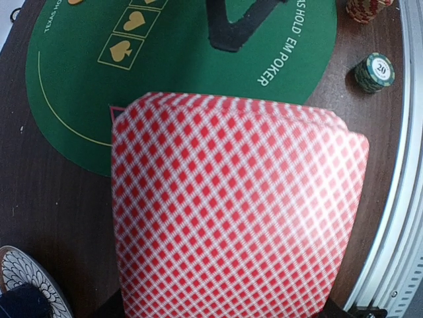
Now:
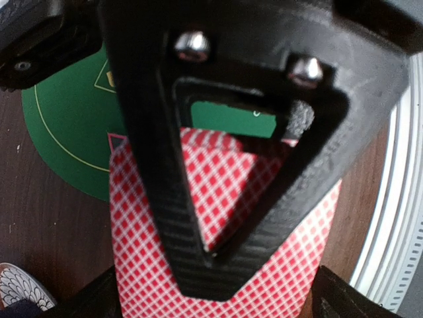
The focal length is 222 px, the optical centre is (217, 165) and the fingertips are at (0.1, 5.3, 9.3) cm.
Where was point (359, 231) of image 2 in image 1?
[375, 211]
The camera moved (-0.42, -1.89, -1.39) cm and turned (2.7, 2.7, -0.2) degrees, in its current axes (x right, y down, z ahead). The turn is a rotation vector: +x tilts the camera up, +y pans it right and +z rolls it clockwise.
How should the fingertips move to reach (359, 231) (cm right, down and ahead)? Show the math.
Match in image 1: (375, 211)
Lens distortion: too large to triangulate
Depth by eye ≈ 23.4 cm
Right of the camera ≈ 18.1 cm
Down from the camera ≈ 8.3 cm
From the fingertips = (right, down, depth) − fingertips = (18.1, 8.3, 23.4) − (0.1, 5.3, 9.3) = (18.0, 3.0, 14.1) cm
Between the fingers? no
